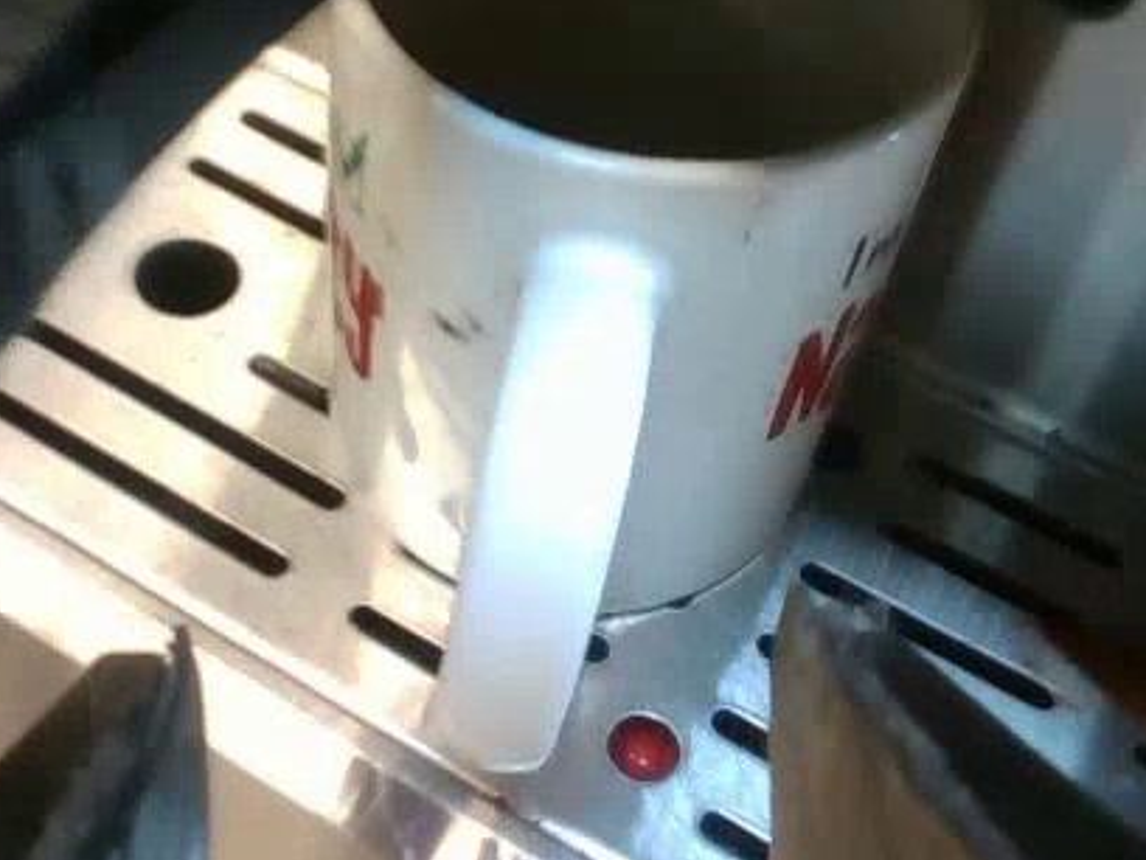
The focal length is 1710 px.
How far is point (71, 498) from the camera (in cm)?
27.1
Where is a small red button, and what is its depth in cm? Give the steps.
Location: (639, 743)
Edge pixels: (619, 723), (670, 775)
Apparent size = sqrt((670 - 619)^2 + (775 - 723)^2) = 73 px
Actual size ≈ 1.0 cm
Distance = focal length * actual size / apparent size = 1710 * 1.0 / 73 = 23.4 cm
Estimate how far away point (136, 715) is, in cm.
10.2
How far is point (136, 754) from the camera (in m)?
0.099
